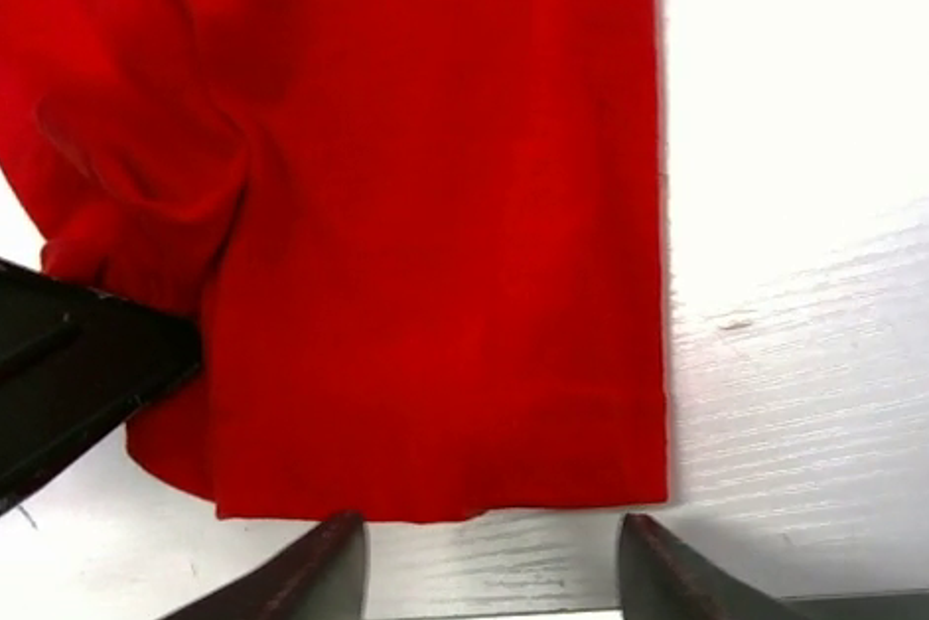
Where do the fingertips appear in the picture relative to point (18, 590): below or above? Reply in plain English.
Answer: The fingertips appear above point (18, 590) in the picture.
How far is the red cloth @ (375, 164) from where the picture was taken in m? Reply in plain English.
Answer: Somewhere near 0.185 m.
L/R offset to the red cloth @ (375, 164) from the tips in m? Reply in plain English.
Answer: It comes to 0.025 m left.
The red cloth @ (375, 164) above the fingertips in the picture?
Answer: Yes.
